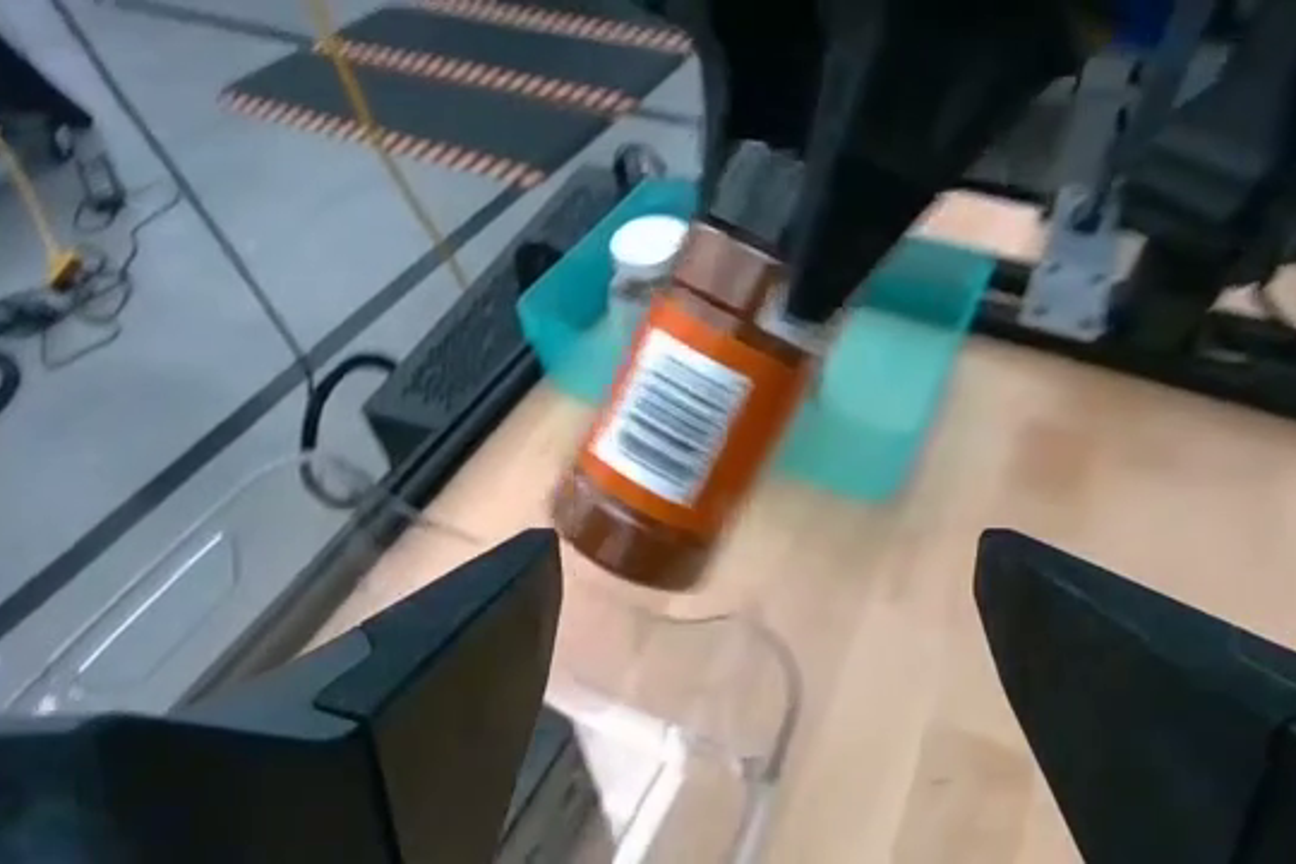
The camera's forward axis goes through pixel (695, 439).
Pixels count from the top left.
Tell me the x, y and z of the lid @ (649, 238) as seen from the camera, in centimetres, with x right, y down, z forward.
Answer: [-2.6, -11.4, 44.2]
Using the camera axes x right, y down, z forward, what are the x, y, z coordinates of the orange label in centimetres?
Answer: [0.3, -1.0, 17.0]
